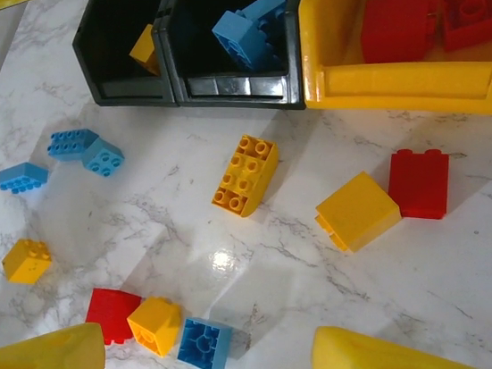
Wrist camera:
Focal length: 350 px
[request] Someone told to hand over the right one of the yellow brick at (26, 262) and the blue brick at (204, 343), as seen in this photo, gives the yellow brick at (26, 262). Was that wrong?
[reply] yes
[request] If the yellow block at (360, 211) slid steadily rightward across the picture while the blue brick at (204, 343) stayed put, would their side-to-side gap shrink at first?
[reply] no
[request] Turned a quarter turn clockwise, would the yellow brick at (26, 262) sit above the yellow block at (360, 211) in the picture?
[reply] yes
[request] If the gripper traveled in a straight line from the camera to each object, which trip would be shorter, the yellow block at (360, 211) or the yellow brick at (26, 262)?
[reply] the yellow block
